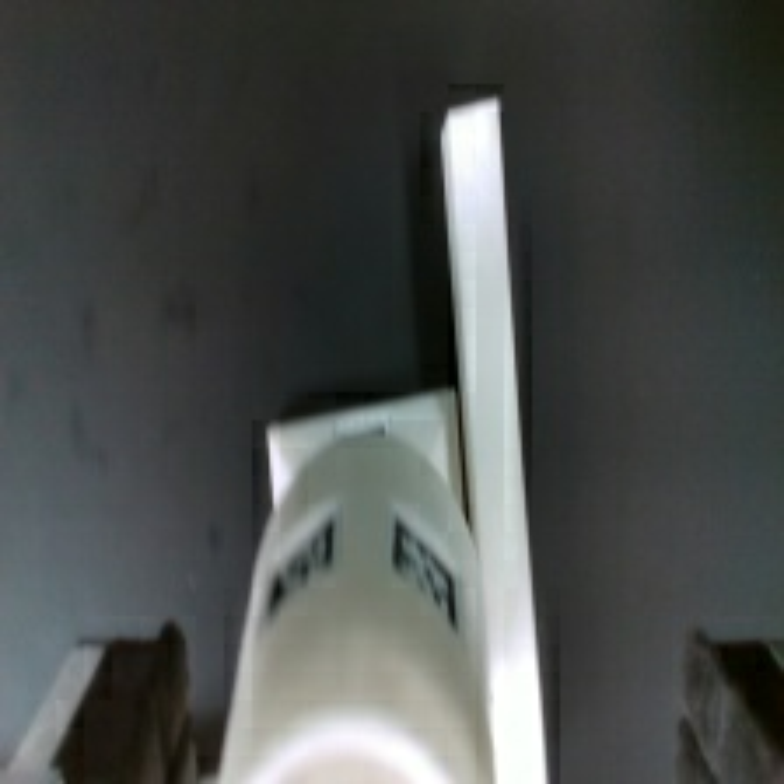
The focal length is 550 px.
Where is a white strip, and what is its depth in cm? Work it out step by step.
Pixel: (470, 134)
Opposite edges: (467, 445), (519, 442)
Apparent size = √((519 − 467)² + (445 − 442)²) = 52 px
Physical size ≈ 2.1 cm
Depth = focal length × physical size / apparent size = 550 × 2.1 / 52 = 22.2 cm
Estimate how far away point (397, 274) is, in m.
0.251
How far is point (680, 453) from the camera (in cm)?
25.6
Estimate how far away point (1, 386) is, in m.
0.252
